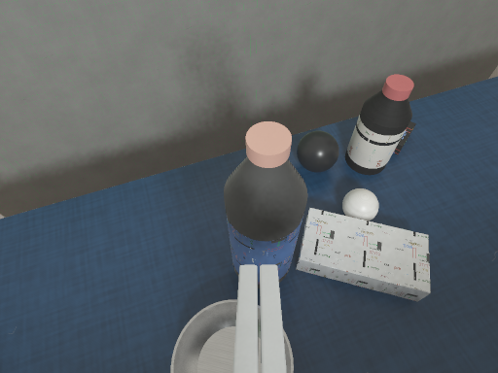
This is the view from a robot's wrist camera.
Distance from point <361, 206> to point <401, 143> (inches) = 5.6
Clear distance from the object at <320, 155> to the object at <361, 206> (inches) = 1.7
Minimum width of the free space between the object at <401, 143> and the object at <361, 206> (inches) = 4.1
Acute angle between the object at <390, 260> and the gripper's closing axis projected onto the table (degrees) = 15
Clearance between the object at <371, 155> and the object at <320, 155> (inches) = 0.7
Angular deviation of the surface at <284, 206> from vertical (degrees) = 27
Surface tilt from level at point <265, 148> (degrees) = 0
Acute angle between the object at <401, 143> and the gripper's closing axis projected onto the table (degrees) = 55
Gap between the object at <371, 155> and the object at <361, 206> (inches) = 1.8
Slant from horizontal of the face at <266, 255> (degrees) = 90
